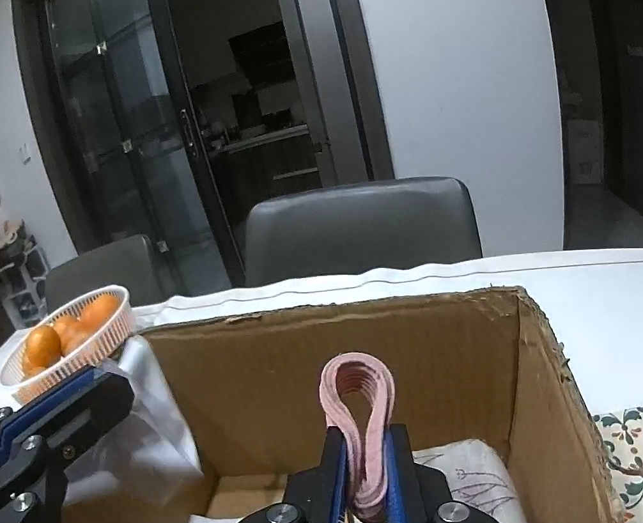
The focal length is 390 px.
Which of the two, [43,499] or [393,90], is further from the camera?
[393,90]

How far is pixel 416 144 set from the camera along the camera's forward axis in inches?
48.51

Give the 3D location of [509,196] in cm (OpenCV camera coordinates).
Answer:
(62.8, -24.2, 122.6)

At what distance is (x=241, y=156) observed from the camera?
3.401 metres

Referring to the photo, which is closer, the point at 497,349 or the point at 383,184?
the point at 497,349

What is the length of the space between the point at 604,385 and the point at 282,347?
0.894 ft

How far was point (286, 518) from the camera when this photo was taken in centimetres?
6.5

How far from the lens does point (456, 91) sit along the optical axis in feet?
3.682

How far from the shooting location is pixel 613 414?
0.756 ft

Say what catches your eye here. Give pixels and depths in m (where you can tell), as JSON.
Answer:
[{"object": "printed soft package", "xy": [476, 481], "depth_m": 0.138}, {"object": "open cardboard box", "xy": [336, 346]}, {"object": "table", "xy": [614, 289], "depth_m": 0.373}]

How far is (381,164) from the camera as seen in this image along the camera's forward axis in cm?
130.3

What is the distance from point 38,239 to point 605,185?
4.061 metres

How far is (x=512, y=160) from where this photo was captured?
1.172 m

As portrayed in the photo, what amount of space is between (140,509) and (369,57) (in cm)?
128.0

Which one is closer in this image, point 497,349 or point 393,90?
point 497,349

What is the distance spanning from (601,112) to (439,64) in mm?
2496

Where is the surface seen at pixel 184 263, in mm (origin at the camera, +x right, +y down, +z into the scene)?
(-646, -10, 1788)

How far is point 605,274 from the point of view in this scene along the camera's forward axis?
0.407 meters
